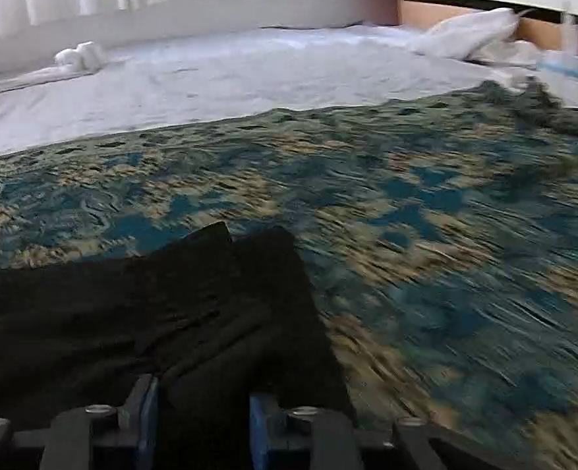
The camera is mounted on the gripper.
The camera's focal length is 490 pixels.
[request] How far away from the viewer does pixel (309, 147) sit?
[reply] 0.500 m
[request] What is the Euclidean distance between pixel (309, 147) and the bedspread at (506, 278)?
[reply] 0.272 m
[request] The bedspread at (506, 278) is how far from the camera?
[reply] 0.279 m
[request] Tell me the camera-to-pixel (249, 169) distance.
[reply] 0.458 m
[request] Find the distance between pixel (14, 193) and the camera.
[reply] 0.438 m
